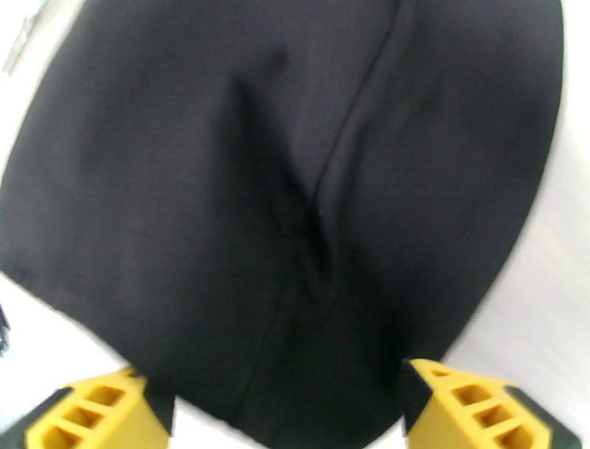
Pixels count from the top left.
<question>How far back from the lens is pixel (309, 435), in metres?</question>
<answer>approximately 0.102 m</answer>
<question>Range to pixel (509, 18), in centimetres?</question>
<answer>approximately 10.2 cm</answer>
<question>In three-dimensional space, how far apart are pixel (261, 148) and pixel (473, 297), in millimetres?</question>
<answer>approximately 105 mm</answer>
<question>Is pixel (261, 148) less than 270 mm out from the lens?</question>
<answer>yes</answer>
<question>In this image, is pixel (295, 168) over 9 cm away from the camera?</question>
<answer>yes</answer>
